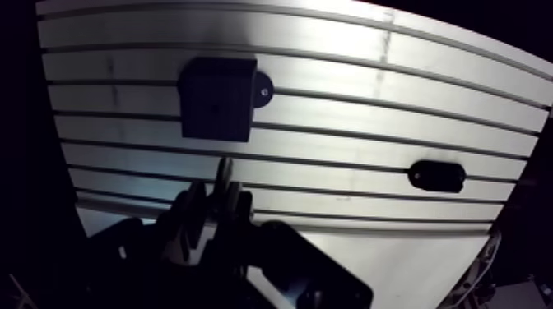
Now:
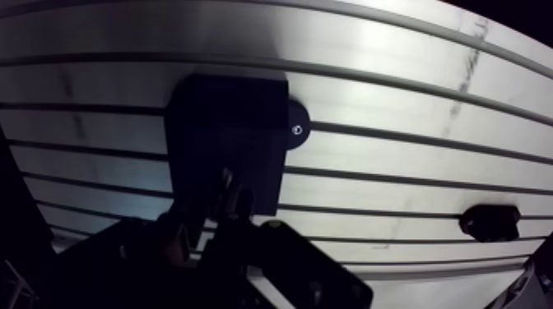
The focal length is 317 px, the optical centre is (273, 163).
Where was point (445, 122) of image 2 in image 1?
[374, 85]
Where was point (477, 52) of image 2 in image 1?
[389, 32]
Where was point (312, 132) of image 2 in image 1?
[274, 95]
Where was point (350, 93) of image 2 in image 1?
[301, 66]
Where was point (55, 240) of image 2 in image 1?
[79, 203]
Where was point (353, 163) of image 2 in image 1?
[308, 119]
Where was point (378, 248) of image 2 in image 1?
[342, 200]
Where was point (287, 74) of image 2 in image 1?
[256, 55]
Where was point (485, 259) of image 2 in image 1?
[447, 221]
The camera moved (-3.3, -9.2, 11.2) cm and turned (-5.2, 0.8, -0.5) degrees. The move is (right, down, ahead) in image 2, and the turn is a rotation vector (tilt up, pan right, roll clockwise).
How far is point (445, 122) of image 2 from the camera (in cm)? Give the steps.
Match in image 1: (374, 85)
Lens distortion: too large to triangulate
Depth ≈ 25.0 cm
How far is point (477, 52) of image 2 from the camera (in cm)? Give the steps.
Match in image 1: (389, 32)
Lens distortion: too large to triangulate
Depth ≈ 20.6 cm
